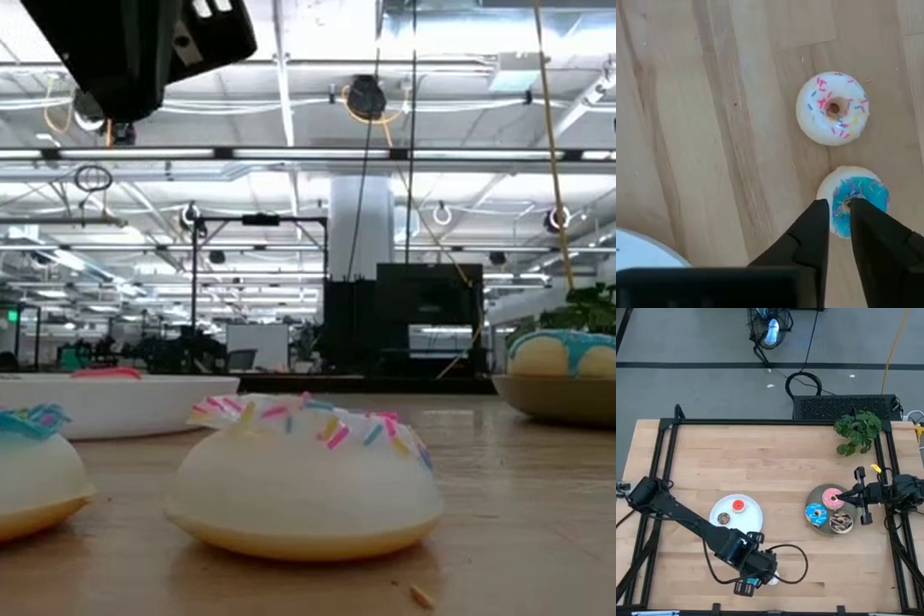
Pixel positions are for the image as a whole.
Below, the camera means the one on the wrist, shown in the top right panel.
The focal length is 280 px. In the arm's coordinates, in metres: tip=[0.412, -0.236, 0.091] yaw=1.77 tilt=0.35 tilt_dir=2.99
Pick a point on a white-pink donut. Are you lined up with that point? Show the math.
White-pink donut: pixel (833, 108)
Spot straight below the gripper: (810, 180)
Error right in the picture ≈ 0.014 m
Error up in the picture ≈ 0.049 m
Picture right, in the arm's axes = (cos(yaw), sin(yaw)) = (cos(1.77), sin(1.77)) = (-0.198, 0.980)
Picture up, in the arm's axes = (-sin(yaw), cos(yaw)) = (-0.980, -0.198)
Move = error right × picture right + error up × picture up = 0.014 × (-0.198, 0.980) + 0.049 × (-0.980, -0.198) = (-0.051, 0.004) m
Goal = tip + move = (0.412, -0.236) + (-0.051, 0.004) = (0.361, -0.232) m
Distance to move = √((-0.051)² + 0.004²) = 0.051 m
Lined up (within 0.02 m)? 0.051 ≥ 0.02, so no
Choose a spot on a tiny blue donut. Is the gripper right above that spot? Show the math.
Tiny blue donut: pixel (873, 192)
Spot straight below the gripper: (810, 180)
Error right in the picture ≈ 0.041 m
Error up in the picture ≈ -0.006 m
Picture right, in the arm's axes = (cos(yaw), sin(yaw)) = (cos(1.77), sin(1.77)) = (-0.198, 0.980)
Picture up, in the arm's axes = (-sin(yaw), cos(yaw)) = (-0.980, -0.198)
Move = error right × picture right + error up × picture up = 0.041 × (-0.198, 0.980) + (-0.006) × (-0.980, -0.198) = (-0.002, 0.041) m
Goal = tip + move = (0.412, -0.236) + (-0.002, 0.041) = (0.410, -0.195) m
Distance to move = √((-0.002)² + 0.041²) = 0.041 m
Lined up (within 0.02 m)? 0.041 ≥ 0.02, so no
